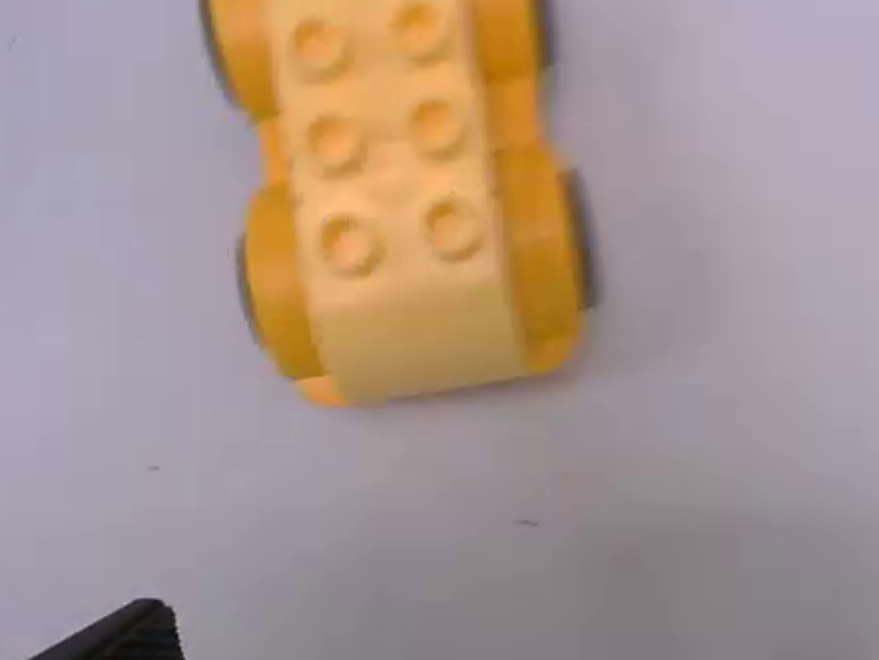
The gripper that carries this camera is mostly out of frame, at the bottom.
From the hand's current position, the yellow car is to the left.
On the wrist cam picture, the yellow car is away from where the fingers aim, vertically, by five centimetres up.
The gripper's remaining advance to be level with the yellow car is six centimetres.
